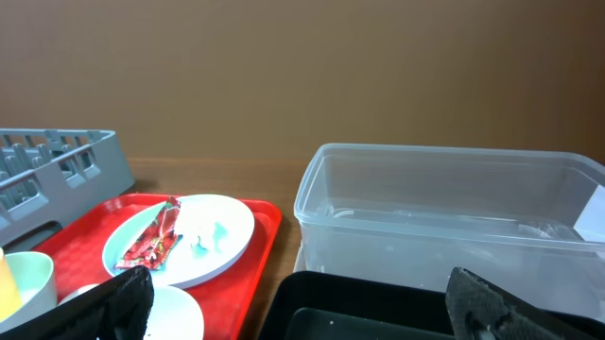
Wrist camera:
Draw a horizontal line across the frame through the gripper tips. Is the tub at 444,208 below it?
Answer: No
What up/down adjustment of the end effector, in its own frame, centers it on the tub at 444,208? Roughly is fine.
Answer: Down: 6 inches
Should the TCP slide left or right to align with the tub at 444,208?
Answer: Right
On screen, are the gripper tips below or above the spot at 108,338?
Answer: Above
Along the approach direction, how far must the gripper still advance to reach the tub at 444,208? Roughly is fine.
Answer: About 12 inches
